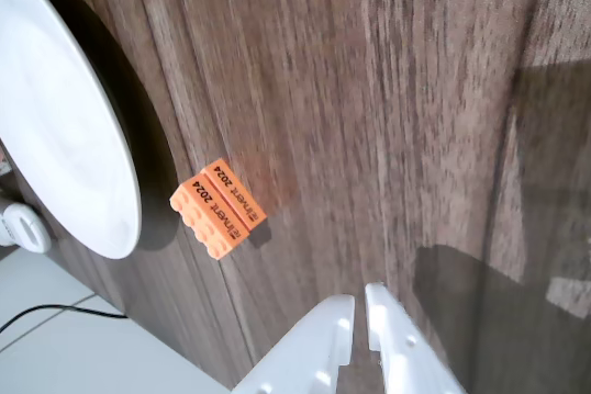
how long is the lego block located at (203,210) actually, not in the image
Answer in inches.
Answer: It's 1.4 in long.
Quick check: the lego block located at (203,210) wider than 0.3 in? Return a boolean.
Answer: true
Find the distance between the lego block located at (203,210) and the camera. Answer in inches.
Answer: The depth is 6.3 in.
